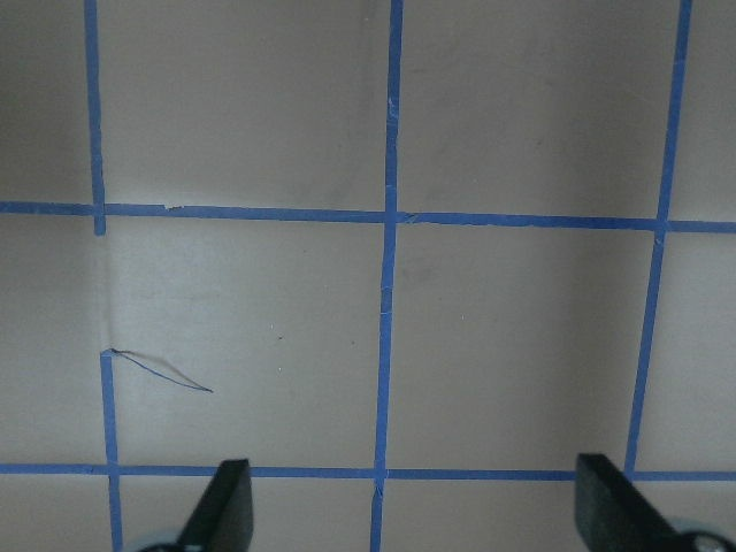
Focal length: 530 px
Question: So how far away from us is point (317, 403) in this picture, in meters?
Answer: 0.488

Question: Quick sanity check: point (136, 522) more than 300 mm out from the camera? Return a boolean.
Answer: true

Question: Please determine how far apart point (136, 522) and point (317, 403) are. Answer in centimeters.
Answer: 20.9

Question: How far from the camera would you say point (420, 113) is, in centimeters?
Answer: 44.5

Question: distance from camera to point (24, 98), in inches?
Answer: 17.0

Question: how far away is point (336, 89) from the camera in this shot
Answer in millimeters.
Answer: 439

